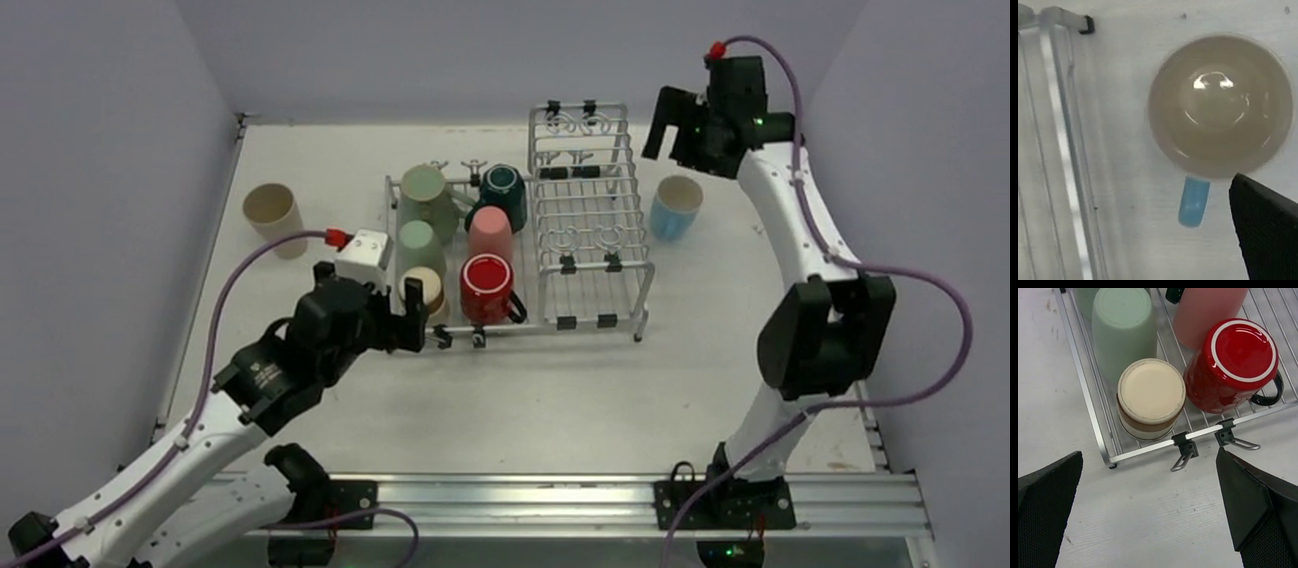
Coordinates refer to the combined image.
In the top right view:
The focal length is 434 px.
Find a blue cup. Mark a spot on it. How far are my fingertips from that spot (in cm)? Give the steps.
Where the fingertips would meet: at (1101, 168), depth ~ 14.9 cm
Blue cup: at (1220, 105), depth ~ 24.1 cm
Ahead = object depth - fingertip depth = 24.1 - 14.9 = 9.2 cm
Right of the fingertips ~ 6.5 cm
Down from the fingertips ~ -2.4 cm
Total distance = sqrt(ahead**2 + right**2 + down**2) = sqrt(9.2**2 + 6.5**2 + (-2.4)**2) = 11.5 cm
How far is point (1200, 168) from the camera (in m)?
0.242
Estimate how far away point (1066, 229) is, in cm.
37.1
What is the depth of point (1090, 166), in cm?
36.1
